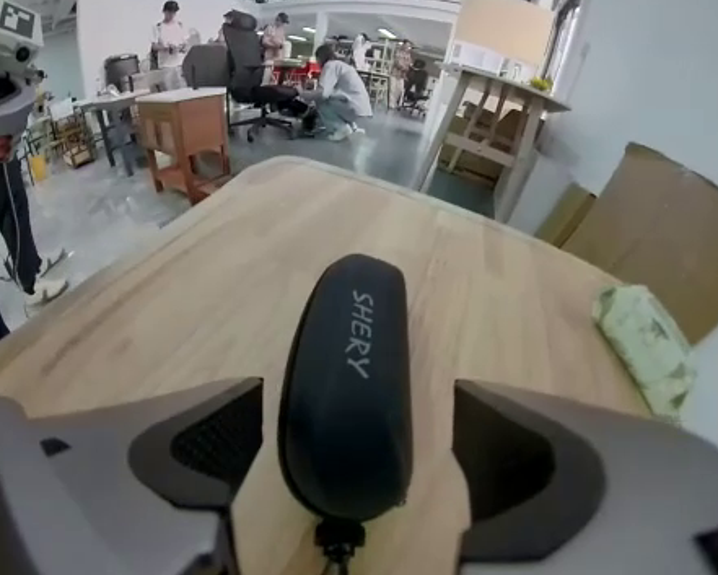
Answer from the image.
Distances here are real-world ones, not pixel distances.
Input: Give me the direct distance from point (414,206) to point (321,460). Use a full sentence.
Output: A string stretched from point (414,206) to point (321,460) would measure 34.7 cm.
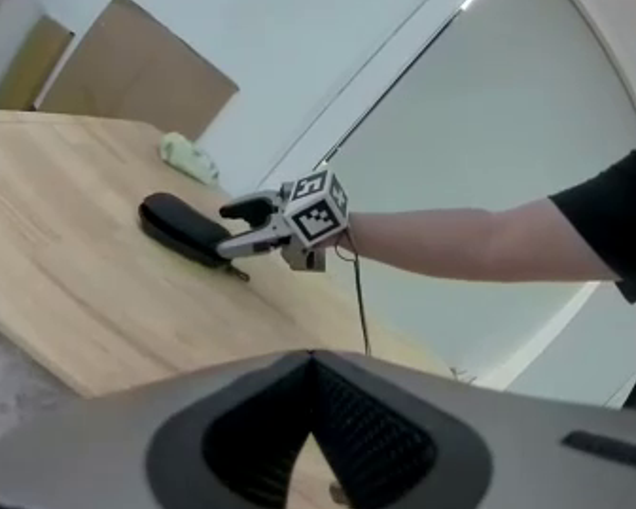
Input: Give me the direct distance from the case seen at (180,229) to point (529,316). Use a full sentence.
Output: A string stretched from the case seen at (180,229) to point (529,316) would measure 167.0 cm.
